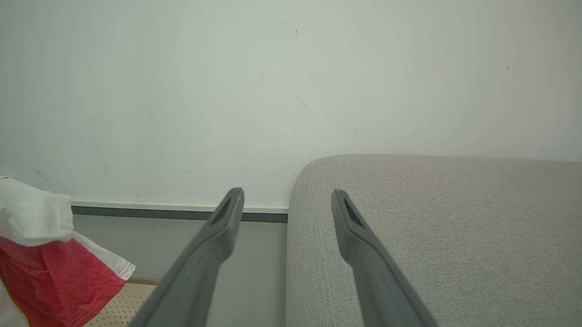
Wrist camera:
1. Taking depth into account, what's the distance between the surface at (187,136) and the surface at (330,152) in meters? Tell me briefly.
About 0.438 m apart.
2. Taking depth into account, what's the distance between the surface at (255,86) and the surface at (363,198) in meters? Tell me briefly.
About 0.423 m apart.
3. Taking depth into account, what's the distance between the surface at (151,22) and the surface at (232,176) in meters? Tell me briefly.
About 0.450 m apart.
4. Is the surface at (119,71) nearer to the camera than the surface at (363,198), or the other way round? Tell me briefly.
I'd say the surface at (363,198).
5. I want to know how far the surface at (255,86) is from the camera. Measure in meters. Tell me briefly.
0.592 m or so.
